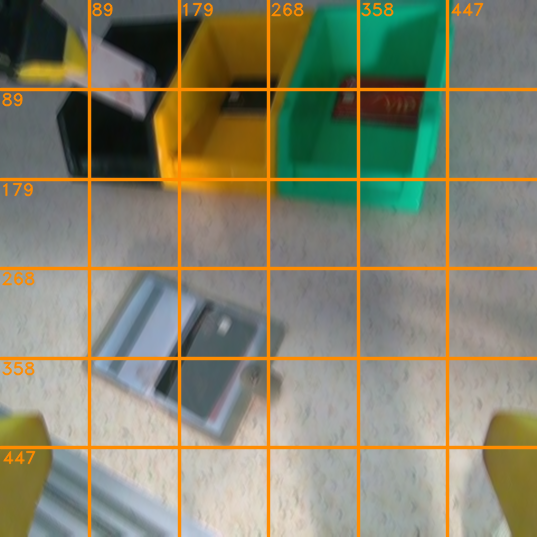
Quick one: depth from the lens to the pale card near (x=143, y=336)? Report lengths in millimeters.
Roughly 382 millimetres.

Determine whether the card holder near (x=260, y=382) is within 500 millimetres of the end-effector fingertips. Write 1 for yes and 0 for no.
1

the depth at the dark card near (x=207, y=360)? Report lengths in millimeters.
The depth is 355 millimetres.

